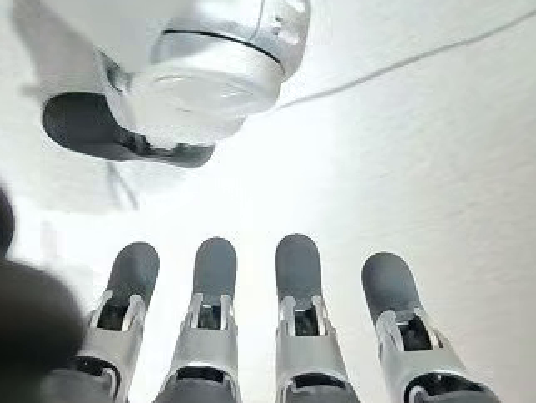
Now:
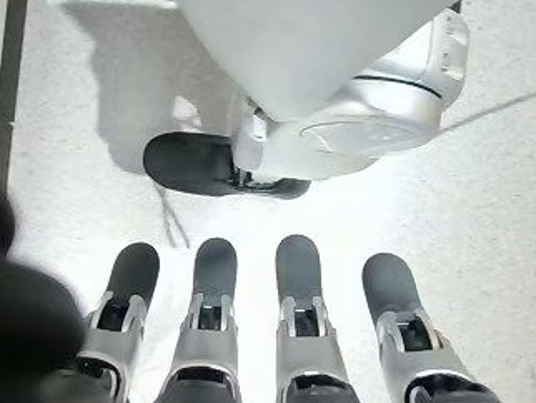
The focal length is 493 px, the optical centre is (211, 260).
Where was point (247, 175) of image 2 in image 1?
[143, 139]
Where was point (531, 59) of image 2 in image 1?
[427, 33]
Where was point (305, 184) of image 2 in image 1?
[205, 151]
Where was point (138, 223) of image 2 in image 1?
[39, 186]
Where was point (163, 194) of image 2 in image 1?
[65, 156]
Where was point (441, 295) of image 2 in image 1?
[338, 260]
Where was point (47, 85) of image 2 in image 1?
out of view
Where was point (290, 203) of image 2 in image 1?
[195, 173]
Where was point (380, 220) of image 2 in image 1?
[281, 187]
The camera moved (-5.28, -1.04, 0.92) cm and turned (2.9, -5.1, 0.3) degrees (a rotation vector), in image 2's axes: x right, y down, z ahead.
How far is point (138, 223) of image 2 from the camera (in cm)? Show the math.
Match in image 1: (39, 186)
Lens distortion: small
With the camera's turn undone = (39, 186) rotated by (-2.9, 5.1, -0.3) degrees = (87, 214)
Shift in x = 87 - 138 = -51 px
Pixels from centre = 87 - 211 = -124 px
Depth = (focal length * move right - pixels from centre * move ahead) / shift = (493 * (-5.28) - (-124) * 0.92) / (-51) = (-2603.04 - (-114.08)) / (-51) = -2488.96 / (-51) = 48.8 cm
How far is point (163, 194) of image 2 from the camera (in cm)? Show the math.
Match in image 1: (65, 156)
Lens distortion: small
With the camera's turn undone = (65, 156) rotated by (-2.9, 5.1, -0.3) degrees = (112, 184)
Shift in x = 112 - 163 = -51 px
Pixels from centre = 112 - 211 = -99 px
Depth = (focal length * move right - pixels from centre * move ahead) / shift = (493 * (-5.28) - (-99) * 0.92) / (-51) = (-2603.04 - (-91.08)) / (-51) = -2511.96 / (-51) = 49.3 cm
